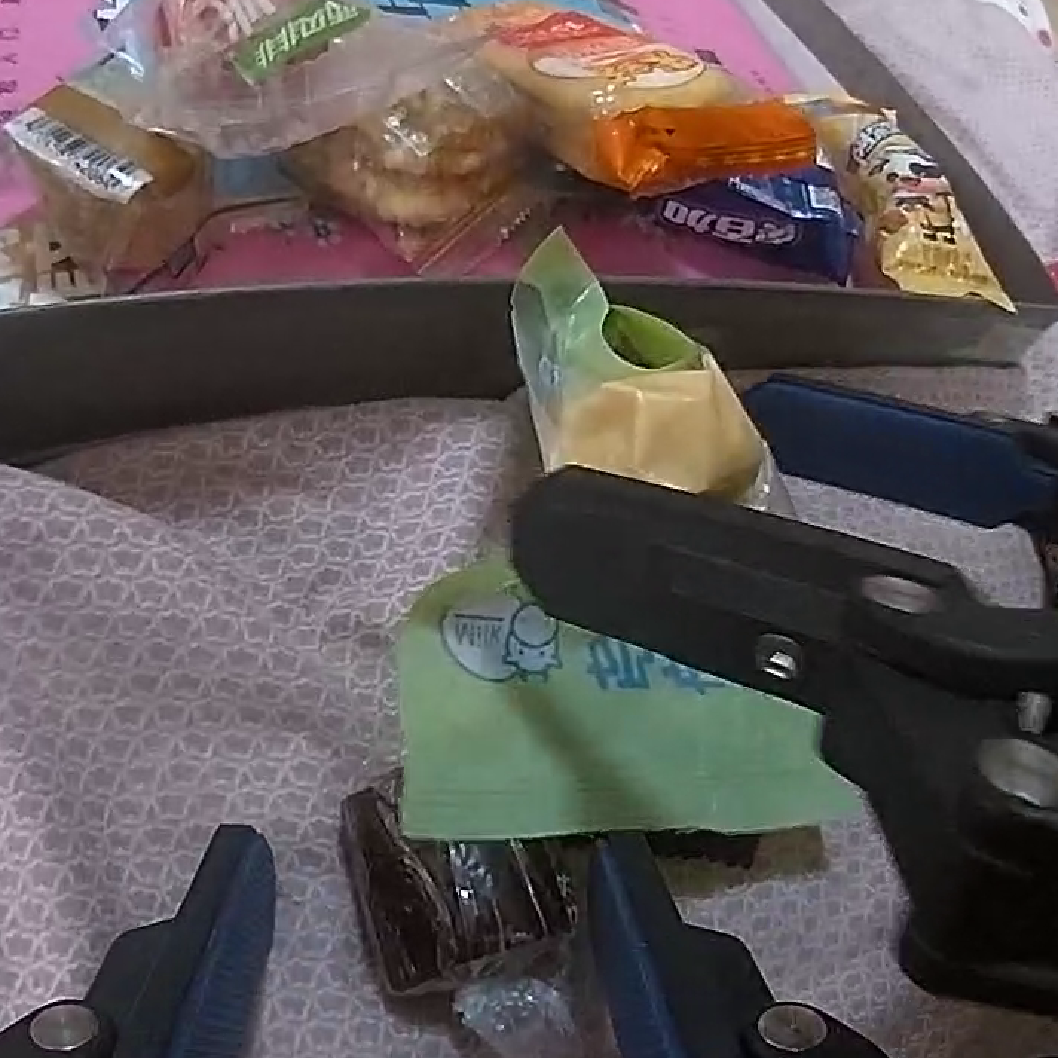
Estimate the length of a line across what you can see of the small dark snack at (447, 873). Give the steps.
True size ~ 3.3 cm
Edges: (352, 900), (583, 837)
Apparent size = sqrt((583 - 352)**2 + (900 - 837)**2) = 239 px
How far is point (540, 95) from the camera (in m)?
0.161
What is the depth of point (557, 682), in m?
0.129
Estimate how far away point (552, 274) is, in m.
0.139
